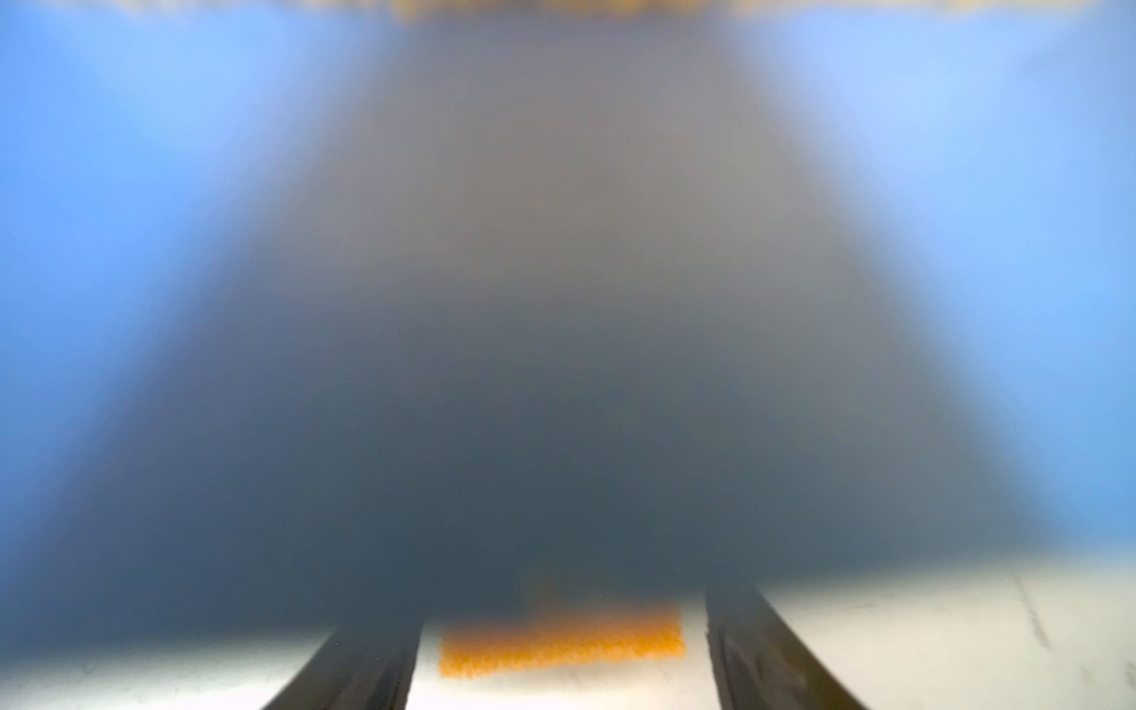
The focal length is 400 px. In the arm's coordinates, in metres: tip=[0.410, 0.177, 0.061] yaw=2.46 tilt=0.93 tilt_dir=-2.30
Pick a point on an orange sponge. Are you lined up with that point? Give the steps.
Orange sponge: pixel (560, 646)
Where the gripper would land if lowered straight down: (558, 573)
Error right in the picture ≈ 0.002 m
Error up in the picture ≈ -0.019 m
Picture right, in the arm's axes = (cos(yaw), sin(yaw)) = (cos(2.46), sin(2.46)) = (-0.777, 0.630)
Picture up, in the arm's axes = (-sin(yaw), cos(yaw)) = (-0.630, -0.777)
Move = error right * picture right + error up * picture up = 0.002 * (-0.777, 0.630) + (-0.019) * (-0.630, -0.777) = (0.010, 0.016) m
Goal = tip + move = (0.410, 0.177) + (0.010, 0.016) = (0.420, 0.193) m
Length of the move = sqrt(0.010^2 + 0.016^2) = 0.019 m
Lined up (within 0.02 m)? 0.019 < 0.02, so yes
